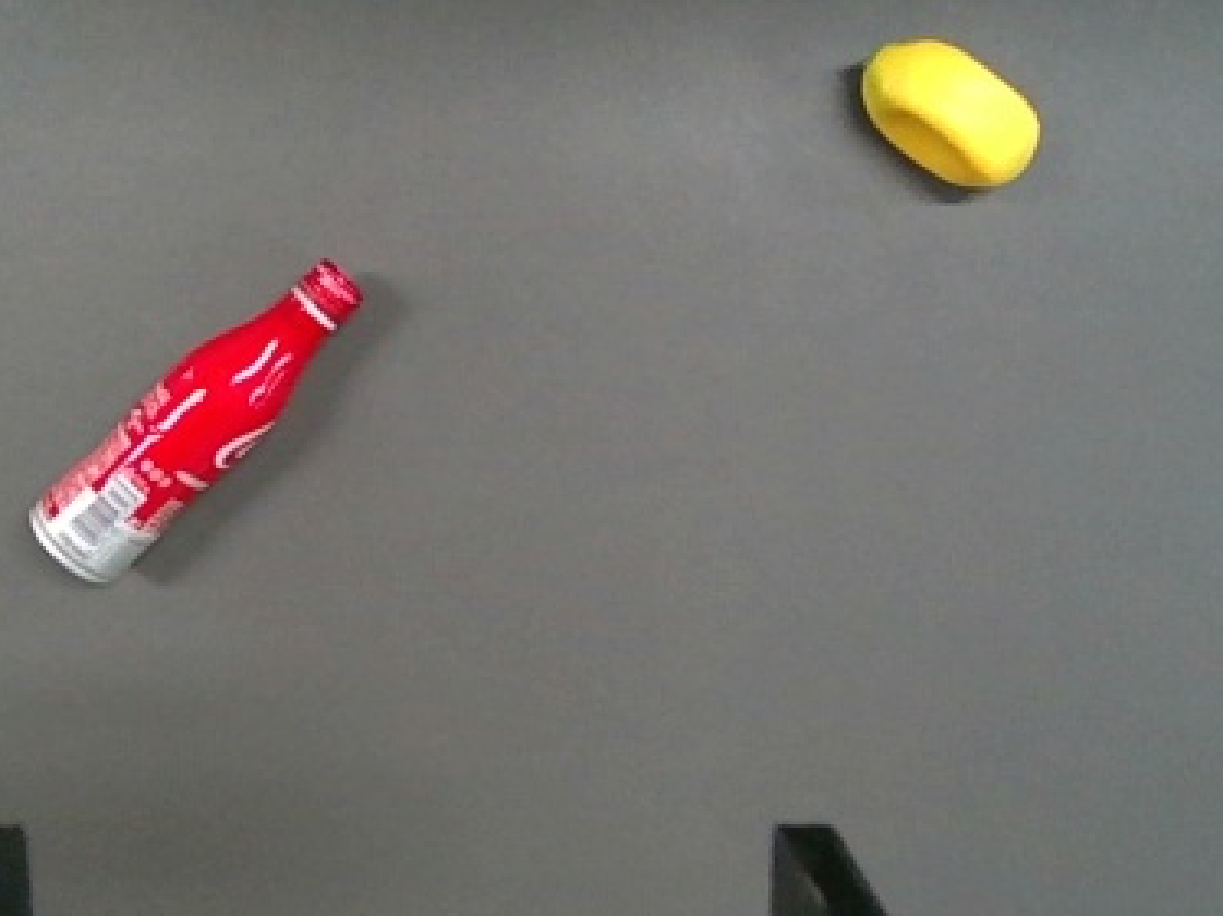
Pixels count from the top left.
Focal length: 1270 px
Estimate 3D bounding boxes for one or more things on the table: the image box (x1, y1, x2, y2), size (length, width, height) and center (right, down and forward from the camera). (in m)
yellow object: [860, 39, 1040, 186], [0.084, 0.046, 0.050], [0.152, -0.158, 0.599] m
red bottle: [29, 262, 363, 582], [0.180, 0.050, 0.065], [-0.186, -0.020, 0.572] m

